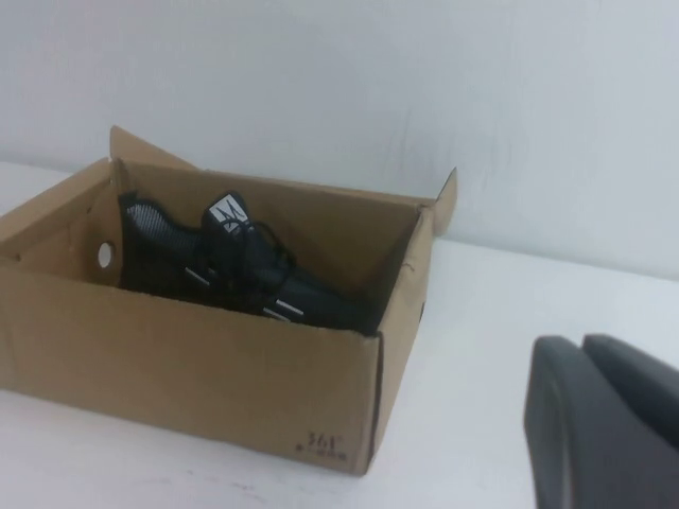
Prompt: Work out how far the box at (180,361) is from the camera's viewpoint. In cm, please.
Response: about 43.2 centimetres

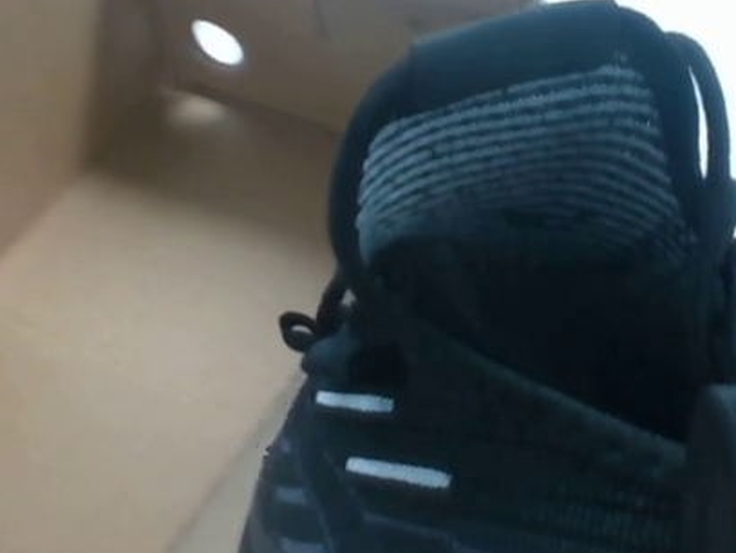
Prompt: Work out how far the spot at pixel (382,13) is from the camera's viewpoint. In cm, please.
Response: about 46.7 centimetres

